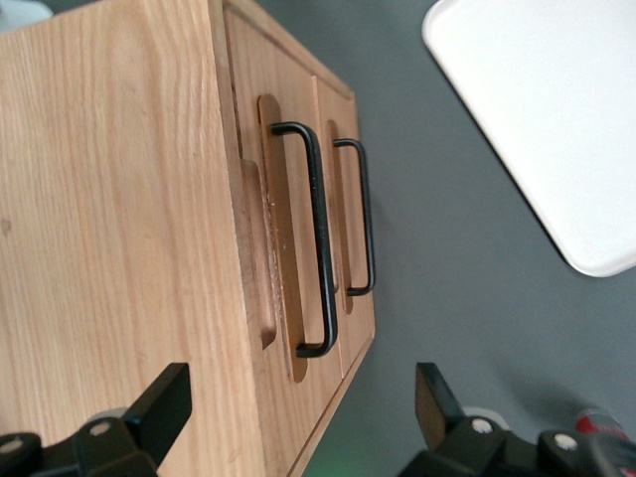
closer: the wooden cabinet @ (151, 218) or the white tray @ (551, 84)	wooden cabinet
